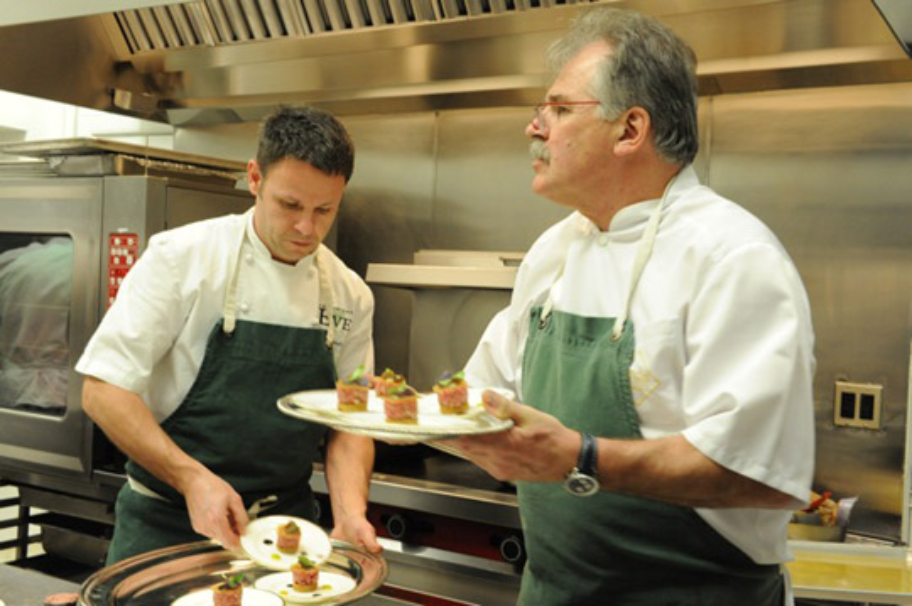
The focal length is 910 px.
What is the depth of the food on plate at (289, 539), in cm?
170.2
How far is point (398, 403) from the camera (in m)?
1.503
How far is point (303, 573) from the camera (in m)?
1.641
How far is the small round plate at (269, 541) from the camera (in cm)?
172.8
